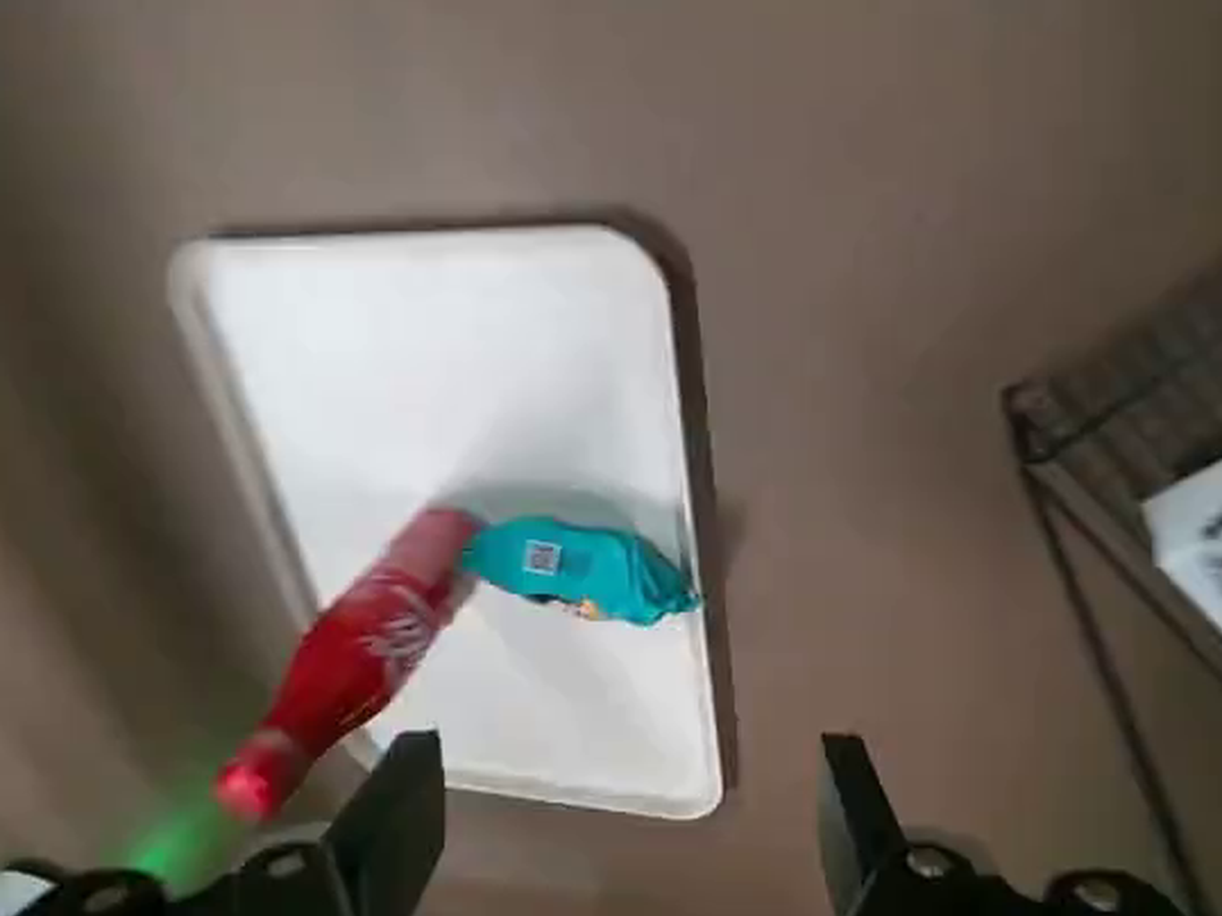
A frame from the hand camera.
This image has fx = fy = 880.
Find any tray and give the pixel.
(440, 359)
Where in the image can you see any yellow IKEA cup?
Can't see any yellow IKEA cup.
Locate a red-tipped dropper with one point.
Not in the image.
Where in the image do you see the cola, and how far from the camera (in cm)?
(345, 672), 38.7 centimeters
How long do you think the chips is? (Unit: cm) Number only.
12.2
